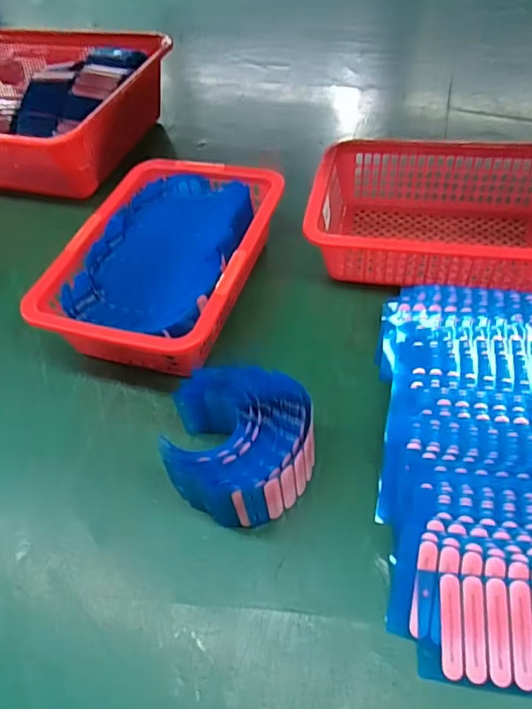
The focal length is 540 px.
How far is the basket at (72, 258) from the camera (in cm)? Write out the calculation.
Endpoints: (201, 162), (98, 359)
Real size ≈ 19.7 cm
Size in the image = √((201 - 98)² + (359 - 162)²) = 222 px
Depth = focal length · real size / size in the image = 540 · 19.7 / 222 = 47.9 cm
